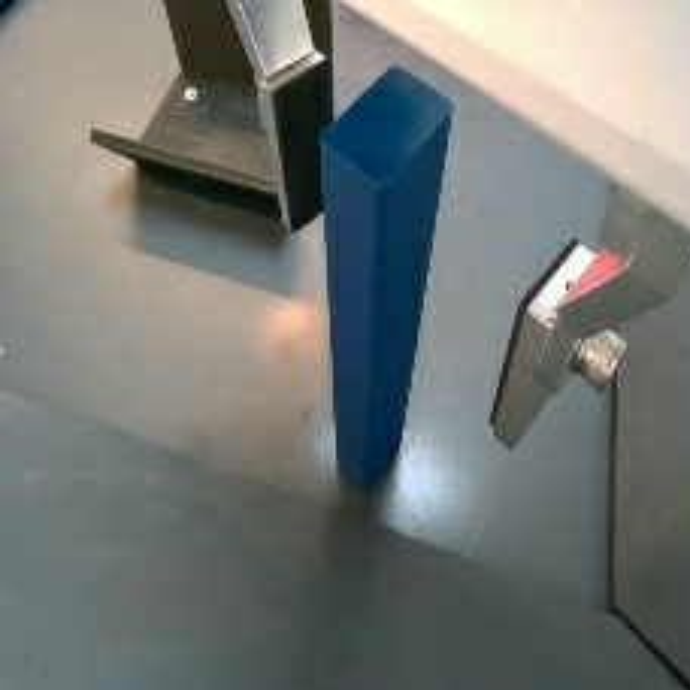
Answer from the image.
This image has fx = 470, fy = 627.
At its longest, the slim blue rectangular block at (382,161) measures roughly 143 mm.
